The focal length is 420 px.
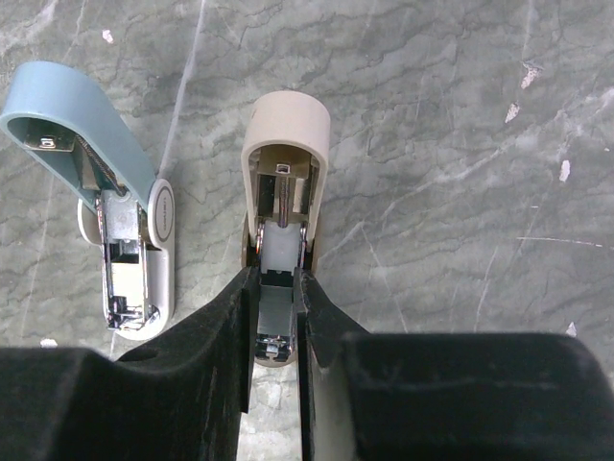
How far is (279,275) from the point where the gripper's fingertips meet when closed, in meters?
0.004

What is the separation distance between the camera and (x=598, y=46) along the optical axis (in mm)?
163

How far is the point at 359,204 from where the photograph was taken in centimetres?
16.9

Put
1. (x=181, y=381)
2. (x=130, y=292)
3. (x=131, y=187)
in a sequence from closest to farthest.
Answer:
1. (x=181, y=381)
2. (x=131, y=187)
3. (x=130, y=292)

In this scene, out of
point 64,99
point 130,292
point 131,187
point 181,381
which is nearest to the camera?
point 181,381

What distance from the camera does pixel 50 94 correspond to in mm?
95

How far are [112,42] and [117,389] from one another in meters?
0.160

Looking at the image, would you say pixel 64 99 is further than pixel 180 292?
No

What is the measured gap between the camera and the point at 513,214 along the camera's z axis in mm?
171

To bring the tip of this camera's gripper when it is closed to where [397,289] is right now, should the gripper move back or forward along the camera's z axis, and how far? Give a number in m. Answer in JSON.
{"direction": "forward", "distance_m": 0.026}

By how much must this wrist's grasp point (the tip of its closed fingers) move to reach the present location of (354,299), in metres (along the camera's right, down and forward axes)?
(0.031, 0.011, 0.026)

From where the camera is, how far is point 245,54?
16.1cm

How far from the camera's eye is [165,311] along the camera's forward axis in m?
0.165

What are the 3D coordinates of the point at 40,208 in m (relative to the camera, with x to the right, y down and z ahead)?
(-0.111, -0.009, 0.168)

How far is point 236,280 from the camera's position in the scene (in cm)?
13.1

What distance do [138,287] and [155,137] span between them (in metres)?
0.060

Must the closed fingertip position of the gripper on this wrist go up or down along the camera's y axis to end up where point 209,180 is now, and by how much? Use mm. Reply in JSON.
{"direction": "up", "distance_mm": 38}

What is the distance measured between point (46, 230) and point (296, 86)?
119 mm

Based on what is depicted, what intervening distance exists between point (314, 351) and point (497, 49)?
145 mm

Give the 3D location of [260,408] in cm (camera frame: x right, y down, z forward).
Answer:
(-2.0, 7.8, 18.1)

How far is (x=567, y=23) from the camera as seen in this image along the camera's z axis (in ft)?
0.529

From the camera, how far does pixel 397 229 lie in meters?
0.171

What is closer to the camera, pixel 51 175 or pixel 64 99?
pixel 64 99

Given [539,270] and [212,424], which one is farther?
[539,270]

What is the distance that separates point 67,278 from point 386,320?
0.136 meters

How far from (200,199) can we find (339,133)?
0.061 m

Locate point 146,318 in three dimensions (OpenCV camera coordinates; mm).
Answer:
(-64, 35, 162)
